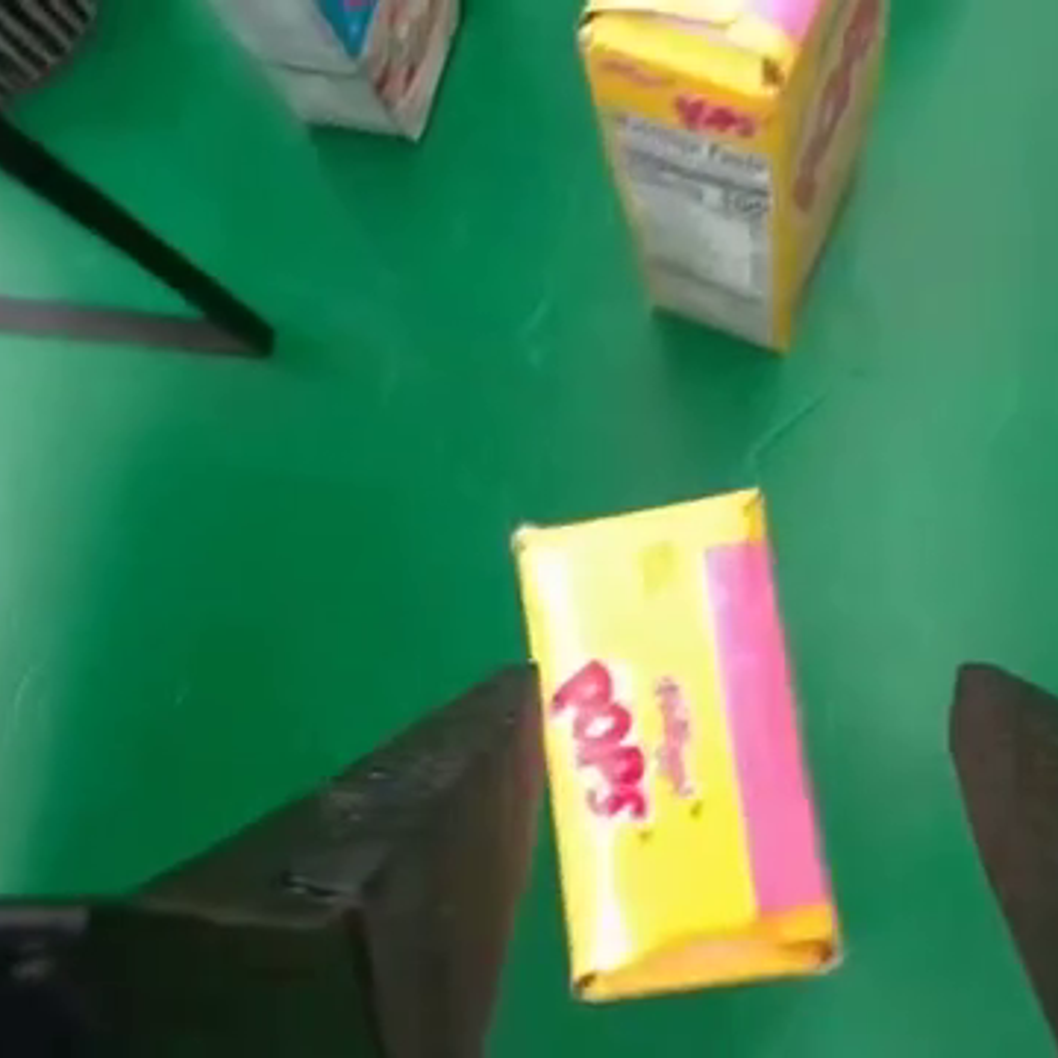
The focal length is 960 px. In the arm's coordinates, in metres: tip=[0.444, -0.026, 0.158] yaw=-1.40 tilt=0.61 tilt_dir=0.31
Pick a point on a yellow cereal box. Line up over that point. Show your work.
Yellow cereal box: pixel (692, 862)
Spot straight below the gripper: (754, 720)
Gap right in the picture ≈ -0.008 m
Gap up in the picture ≈ -0.020 m
Picture right, in the arm's axes = (cos(yaw), sin(yaw)) = (cos(-1.40), sin(-1.40)) = (0.170, -0.985)
Picture up, in the arm's axes = (-sin(yaw), cos(yaw)) = (0.985, 0.170)
Move = gap right × picture right + gap up × picture up = -0.008 × (0.170, -0.985) + (-0.020) × (0.985, 0.170) = (-0.021, 0.004) m
Goal = tip + move = (0.444, -0.026) + (-0.021, 0.004) = (0.423, -0.022) m
Length of the move = √((-0.021)² + 0.004²) = 0.021 m
Lined up before the move (within 0.02 m)? 0.021 ≥ 0.02, so no
